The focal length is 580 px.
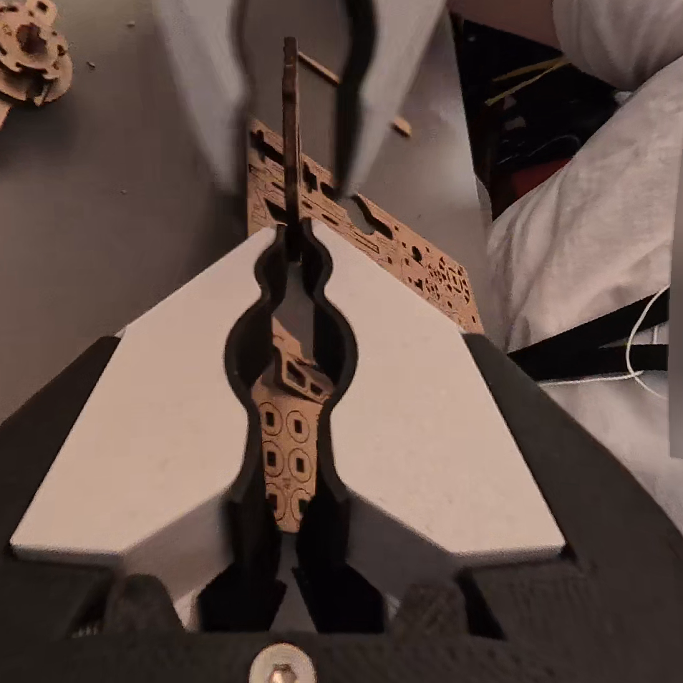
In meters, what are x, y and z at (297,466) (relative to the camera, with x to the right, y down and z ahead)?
(-0.014, 0.036, 0.179)

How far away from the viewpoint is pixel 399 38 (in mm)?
125

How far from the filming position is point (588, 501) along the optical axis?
0.074 metres

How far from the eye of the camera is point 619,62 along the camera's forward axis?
36.4 centimetres

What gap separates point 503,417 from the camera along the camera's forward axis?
0.084 m

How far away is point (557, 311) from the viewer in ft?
1.179

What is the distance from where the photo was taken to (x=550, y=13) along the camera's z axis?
36.7 centimetres

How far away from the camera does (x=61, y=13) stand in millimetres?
177

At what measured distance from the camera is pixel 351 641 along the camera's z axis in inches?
2.22

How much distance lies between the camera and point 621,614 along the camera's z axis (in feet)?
0.210
